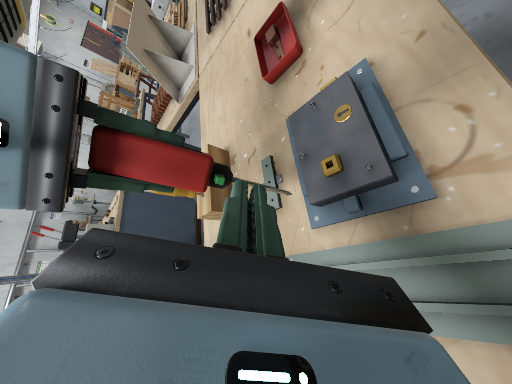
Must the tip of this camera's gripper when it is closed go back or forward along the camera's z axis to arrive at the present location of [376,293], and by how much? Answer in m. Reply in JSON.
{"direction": "back", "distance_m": 0.087}

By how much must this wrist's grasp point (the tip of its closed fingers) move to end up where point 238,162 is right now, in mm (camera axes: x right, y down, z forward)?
(-41, -81, 357)

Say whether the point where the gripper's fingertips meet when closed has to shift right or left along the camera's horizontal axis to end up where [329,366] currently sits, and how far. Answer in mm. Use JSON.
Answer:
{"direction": "right", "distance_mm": 23}

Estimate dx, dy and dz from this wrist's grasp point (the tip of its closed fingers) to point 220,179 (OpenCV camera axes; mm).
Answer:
(-30, -14, 40)

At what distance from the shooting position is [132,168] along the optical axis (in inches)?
6.99

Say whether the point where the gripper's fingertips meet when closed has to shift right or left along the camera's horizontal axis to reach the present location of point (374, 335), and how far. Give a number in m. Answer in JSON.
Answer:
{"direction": "right", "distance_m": 0.039}

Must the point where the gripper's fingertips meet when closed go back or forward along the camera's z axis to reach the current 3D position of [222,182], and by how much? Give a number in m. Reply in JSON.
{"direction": "forward", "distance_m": 0.042}

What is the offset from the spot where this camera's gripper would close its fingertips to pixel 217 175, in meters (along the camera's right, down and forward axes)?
(-0.034, -0.018, 0.044)

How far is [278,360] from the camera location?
1.58 inches

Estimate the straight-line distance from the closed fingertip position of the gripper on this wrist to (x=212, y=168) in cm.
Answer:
7.1

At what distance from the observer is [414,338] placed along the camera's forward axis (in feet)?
0.177

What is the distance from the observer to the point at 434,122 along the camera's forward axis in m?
0.223

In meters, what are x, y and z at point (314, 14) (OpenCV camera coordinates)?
(0.121, -0.368, 0.389)

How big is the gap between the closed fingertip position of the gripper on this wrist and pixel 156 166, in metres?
0.098

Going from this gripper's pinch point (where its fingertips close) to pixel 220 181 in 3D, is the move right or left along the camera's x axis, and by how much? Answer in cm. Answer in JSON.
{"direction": "left", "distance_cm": 3.0}

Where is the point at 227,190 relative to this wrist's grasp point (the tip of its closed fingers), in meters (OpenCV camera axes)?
(-0.068, -0.005, 0.341)

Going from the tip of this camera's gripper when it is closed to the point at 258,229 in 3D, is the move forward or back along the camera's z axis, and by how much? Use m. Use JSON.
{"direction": "back", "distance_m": 0.053}
